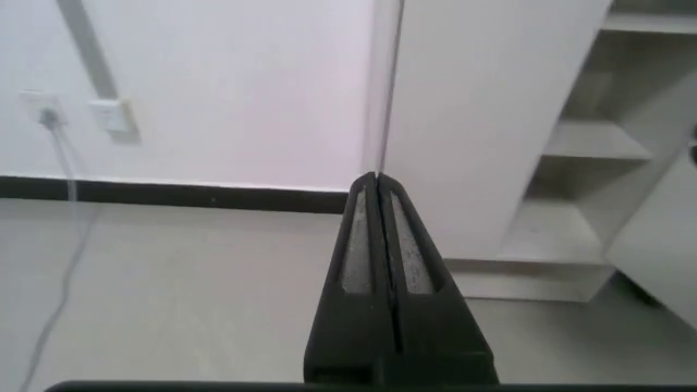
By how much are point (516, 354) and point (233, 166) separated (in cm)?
62.8

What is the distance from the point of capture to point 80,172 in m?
0.744

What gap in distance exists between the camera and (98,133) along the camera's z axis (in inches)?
27.02

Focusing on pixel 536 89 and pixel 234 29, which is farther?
pixel 234 29

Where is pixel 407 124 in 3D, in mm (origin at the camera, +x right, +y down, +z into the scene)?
(75, -90, 426)

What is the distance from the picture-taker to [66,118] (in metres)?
0.670

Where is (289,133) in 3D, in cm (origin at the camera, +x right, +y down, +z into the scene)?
(-10.7, -12.9, 68.7)

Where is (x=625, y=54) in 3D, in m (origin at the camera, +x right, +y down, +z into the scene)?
(0.458, -0.236, 0.570)

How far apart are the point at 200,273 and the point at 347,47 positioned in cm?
48.8

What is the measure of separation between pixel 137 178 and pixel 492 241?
2.318 ft

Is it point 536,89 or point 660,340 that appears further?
point 660,340

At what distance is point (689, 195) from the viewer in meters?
0.459

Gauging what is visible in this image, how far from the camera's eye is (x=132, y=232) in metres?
0.733

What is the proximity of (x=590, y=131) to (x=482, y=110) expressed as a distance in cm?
27.4

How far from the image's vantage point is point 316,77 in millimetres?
621

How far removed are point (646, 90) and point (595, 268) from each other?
0.306 m

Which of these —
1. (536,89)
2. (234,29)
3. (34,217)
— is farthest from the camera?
(34,217)

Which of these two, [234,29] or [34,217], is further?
[34,217]

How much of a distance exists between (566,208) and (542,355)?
0.890 ft

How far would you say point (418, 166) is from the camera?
46.5 cm

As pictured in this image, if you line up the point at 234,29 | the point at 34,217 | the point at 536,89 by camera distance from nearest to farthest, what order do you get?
the point at 536,89, the point at 234,29, the point at 34,217

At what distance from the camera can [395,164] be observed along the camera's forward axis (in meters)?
0.463

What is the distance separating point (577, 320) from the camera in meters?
0.639
